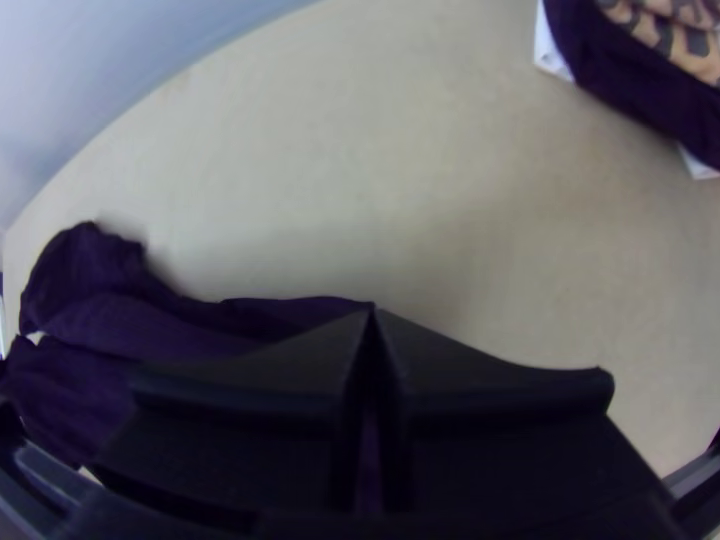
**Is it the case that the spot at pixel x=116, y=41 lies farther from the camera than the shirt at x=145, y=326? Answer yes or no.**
yes

